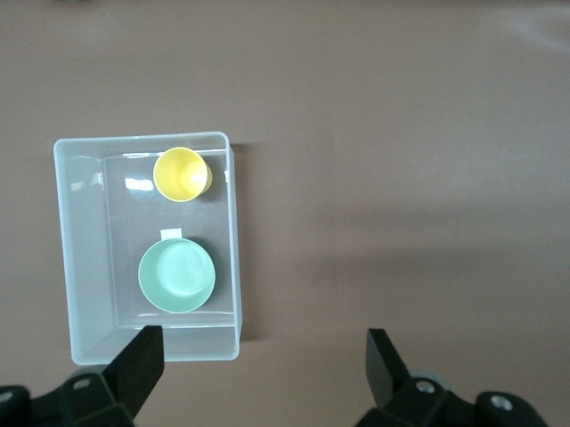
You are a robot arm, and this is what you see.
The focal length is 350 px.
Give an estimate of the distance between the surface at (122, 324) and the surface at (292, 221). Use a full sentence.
From the surface at (122, 324) to the surface at (292, 221) it is 34.2 centimetres.
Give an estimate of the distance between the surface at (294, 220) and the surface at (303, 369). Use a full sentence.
From the surface at (294, 220) to the surface at (303, 369) it is 25.8 centimetres.
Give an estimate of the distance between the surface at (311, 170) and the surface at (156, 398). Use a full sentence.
From the surface at (311, 170) to the surface at (156, 398) it is 47.7 centimetres.
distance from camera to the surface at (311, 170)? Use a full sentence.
The camera is separated from the surface at (311, 170) by 56.9 centimetres.
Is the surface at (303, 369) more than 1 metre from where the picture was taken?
Nope
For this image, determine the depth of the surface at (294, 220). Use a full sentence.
From the lens, the surface at (294, 220) is about 57.5 centimetres away.
